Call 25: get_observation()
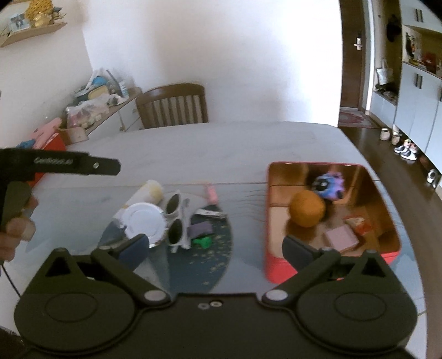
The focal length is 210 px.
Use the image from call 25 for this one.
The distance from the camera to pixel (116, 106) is 1.007 m.
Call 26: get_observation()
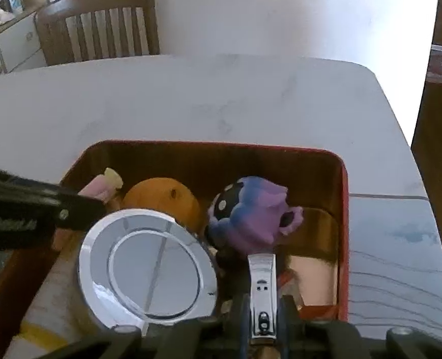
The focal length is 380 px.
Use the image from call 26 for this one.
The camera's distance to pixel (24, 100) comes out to 0.516 m.
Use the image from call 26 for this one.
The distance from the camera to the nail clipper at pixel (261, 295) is 0.124 m.
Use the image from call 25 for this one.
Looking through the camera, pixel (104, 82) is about 1.044 m away.
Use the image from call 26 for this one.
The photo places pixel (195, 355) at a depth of 0.077 m.
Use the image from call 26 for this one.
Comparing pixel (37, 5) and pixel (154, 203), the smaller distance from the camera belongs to pixel (154, 203).
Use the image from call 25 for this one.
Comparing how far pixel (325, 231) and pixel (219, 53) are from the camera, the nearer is pixel (325, 231).
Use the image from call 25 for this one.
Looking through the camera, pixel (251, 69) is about 1.033 m away.
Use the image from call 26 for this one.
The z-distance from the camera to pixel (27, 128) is 0.444 m.
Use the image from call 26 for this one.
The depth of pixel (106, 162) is 0.279 m.
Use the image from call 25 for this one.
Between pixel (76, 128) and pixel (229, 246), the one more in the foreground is pixel (229, 246).
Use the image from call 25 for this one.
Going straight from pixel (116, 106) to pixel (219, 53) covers 0.660 m.
